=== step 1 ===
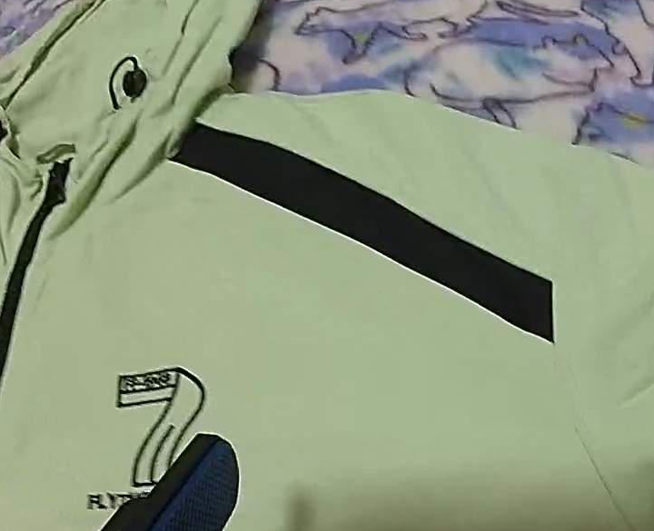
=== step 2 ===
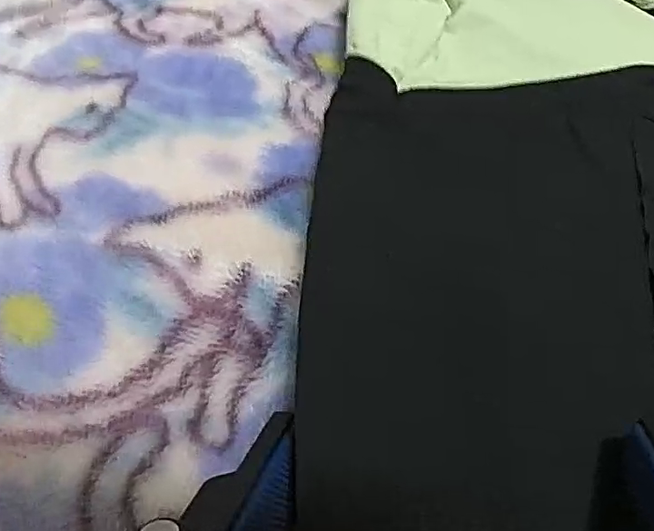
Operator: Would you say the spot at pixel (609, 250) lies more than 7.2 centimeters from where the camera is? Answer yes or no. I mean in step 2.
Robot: Yes
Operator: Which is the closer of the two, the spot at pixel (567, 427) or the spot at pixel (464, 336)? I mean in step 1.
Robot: The spot at pixel (567, 427)
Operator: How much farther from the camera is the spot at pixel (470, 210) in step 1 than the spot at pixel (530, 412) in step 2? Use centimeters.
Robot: 9.2 centimeters
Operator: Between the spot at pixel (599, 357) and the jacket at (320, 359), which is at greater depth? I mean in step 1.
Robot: The jacket at (320, 359)
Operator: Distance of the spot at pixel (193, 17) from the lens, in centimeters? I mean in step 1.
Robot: 32.4 centimeters
